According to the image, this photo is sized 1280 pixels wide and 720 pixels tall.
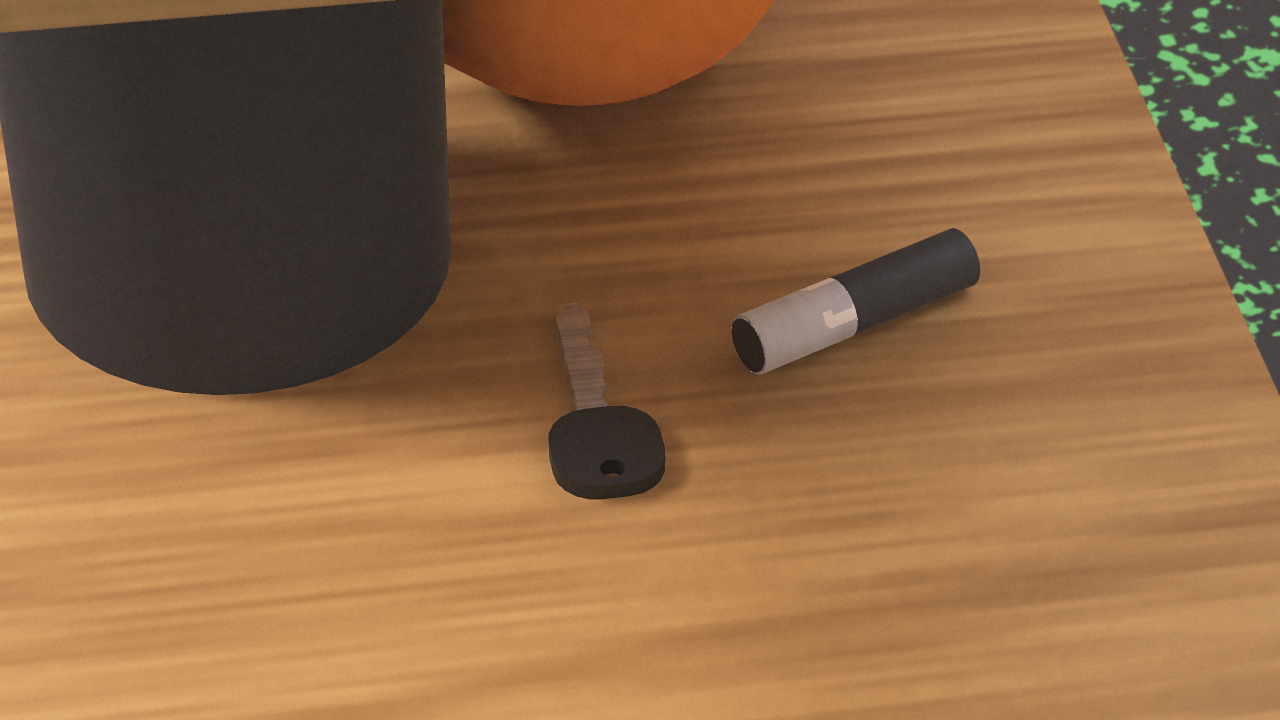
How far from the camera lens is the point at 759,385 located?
0.525 metres

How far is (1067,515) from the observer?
0.503 meters

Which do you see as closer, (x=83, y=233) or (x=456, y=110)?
(x=83, y=233)

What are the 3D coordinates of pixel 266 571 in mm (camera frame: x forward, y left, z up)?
(492, 58, -33)

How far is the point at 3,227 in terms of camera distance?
1.815ft

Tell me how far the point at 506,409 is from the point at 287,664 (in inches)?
2.55

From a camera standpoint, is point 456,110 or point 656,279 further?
point 456,110

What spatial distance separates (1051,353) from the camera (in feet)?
1.744

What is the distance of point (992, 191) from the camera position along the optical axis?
56.4 cm

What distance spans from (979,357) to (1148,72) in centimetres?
36.3

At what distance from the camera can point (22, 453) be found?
20.11 inches

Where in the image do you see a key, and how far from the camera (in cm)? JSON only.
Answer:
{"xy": [599, 426], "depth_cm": 51.3}

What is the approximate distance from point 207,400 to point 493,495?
0.171 ft

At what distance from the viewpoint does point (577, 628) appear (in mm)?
483

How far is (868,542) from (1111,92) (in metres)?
0.128

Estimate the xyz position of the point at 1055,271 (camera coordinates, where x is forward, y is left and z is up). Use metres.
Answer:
(0.548, -0.071, 0.015)

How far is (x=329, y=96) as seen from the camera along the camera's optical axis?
0.489 metres

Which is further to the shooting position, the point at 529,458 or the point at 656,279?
the point at 656,279
